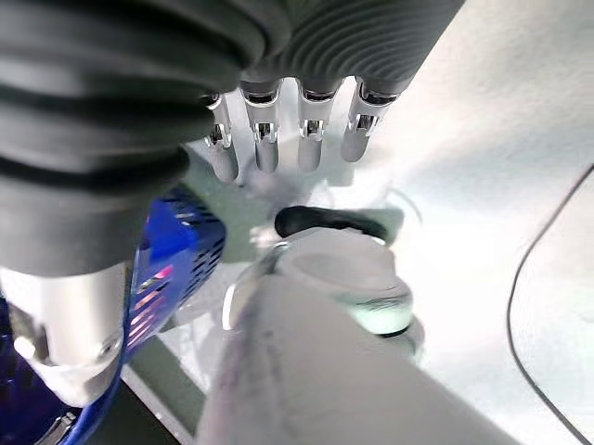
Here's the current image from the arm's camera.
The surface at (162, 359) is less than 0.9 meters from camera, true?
yes
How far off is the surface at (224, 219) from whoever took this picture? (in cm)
58.2 centimeters
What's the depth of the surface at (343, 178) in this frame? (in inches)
21.0 inches
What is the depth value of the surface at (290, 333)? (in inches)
3.7 inches
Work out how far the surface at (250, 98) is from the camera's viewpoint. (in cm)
13.6 centimeters
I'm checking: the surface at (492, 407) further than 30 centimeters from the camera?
yes
